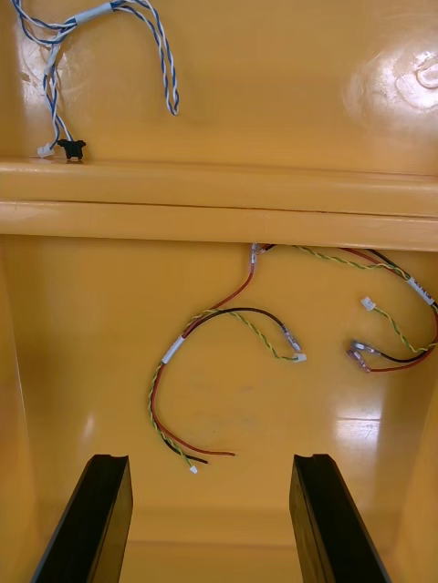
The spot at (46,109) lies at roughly 20.3 centimeters from the camera.
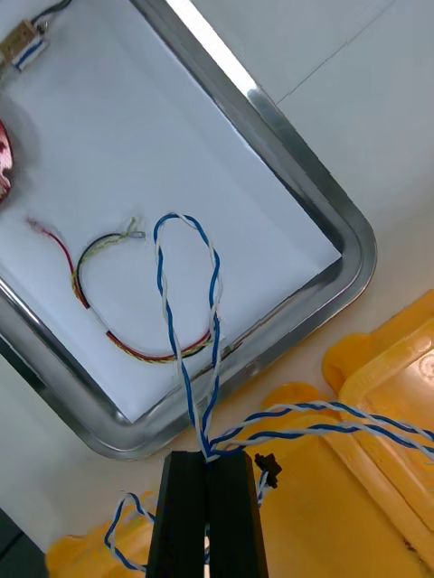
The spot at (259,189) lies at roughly 25.8 centimeters from the camera.
